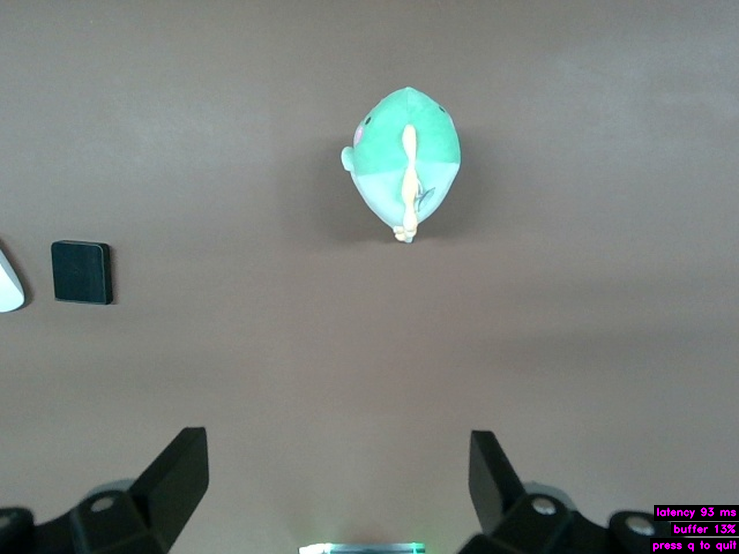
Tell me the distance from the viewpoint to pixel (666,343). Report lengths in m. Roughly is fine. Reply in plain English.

About 0.60 metres from the camera.

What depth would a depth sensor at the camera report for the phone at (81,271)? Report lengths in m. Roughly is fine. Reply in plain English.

Estimated at 0.60 metres.

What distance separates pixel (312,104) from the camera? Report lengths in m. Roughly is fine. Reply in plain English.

I'd estimate 0.56 metres.

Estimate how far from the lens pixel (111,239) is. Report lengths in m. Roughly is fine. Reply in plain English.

It's roughly 0.61 metres from the lens.

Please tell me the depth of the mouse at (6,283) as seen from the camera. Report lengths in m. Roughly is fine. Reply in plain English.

About 0.61 metres.

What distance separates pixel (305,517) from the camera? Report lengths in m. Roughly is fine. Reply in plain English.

Estimated at 0.68 metres.

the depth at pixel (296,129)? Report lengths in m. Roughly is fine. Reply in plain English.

Depth: 0.57 metres.

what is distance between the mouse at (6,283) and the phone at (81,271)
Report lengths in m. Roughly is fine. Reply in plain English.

Approximately 0.11 metres.

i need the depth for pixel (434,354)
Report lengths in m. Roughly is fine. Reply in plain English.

0.62 metres from the camera.

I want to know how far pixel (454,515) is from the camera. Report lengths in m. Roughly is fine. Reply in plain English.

Close to 0.67 metres.

